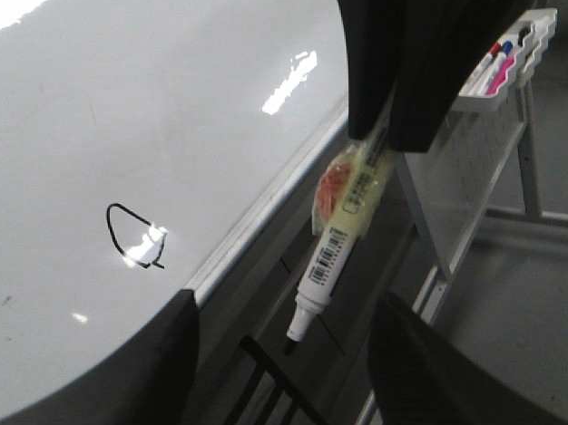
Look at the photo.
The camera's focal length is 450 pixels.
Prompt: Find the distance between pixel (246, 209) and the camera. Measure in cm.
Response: About 34.5 cm

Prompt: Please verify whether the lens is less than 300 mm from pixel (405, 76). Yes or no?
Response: Yes

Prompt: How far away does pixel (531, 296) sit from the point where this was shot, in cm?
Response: About 111.2 cm

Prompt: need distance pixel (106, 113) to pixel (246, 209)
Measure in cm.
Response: About 12.2 cm

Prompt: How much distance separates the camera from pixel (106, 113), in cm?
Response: About 31.8 cm

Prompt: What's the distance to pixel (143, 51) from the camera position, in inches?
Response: About 13.4 in

